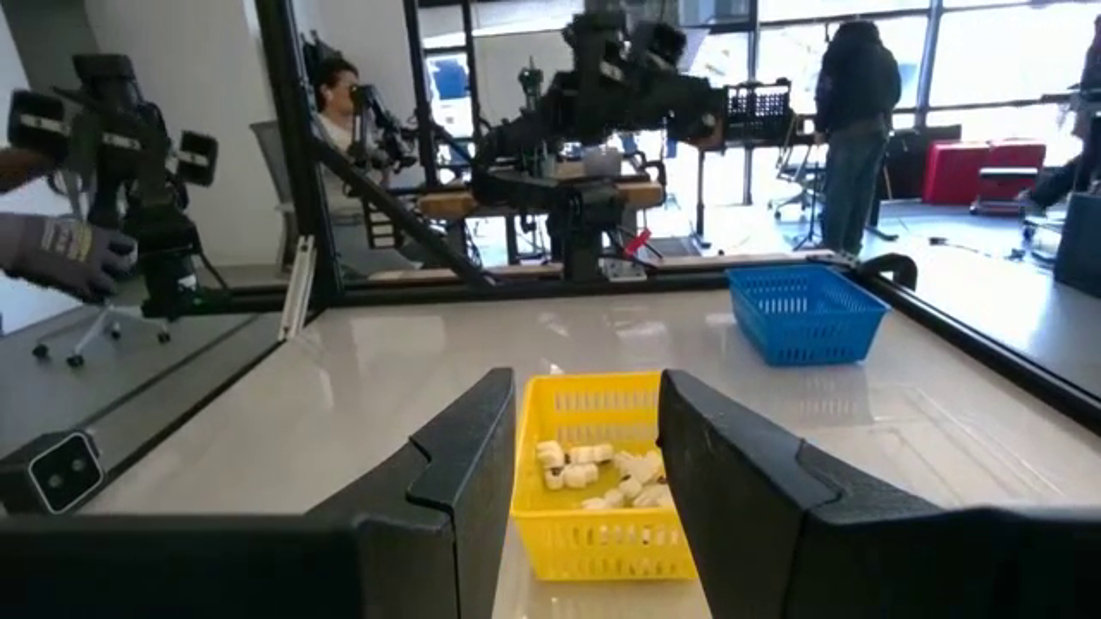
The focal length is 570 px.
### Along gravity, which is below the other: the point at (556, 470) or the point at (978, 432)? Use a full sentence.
The one that's lower is the point at (978, 432).

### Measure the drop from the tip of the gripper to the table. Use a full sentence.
To bring its tips level with the table, the hand must descend 0.206 metres.

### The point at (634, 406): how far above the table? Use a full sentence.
Measured up from the table, the point at (634, 406) is at 0.054 metres.

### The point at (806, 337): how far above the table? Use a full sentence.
The point at (806, 337) is 0.036 metres above the table.

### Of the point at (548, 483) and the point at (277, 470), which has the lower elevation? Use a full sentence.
Of the point at (548, 483) and the point at (277, 470), the point at (277, 470) is lower.

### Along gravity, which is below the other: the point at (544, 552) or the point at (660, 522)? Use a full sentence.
Of the point at (544, 552) and the point at (660, 522), the point at (544, 552) is lower.

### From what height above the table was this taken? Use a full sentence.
The lens's height over the table is 0.260 metres.

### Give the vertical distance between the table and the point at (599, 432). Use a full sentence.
The point at (599, 432) is 0.037 metres above the table.

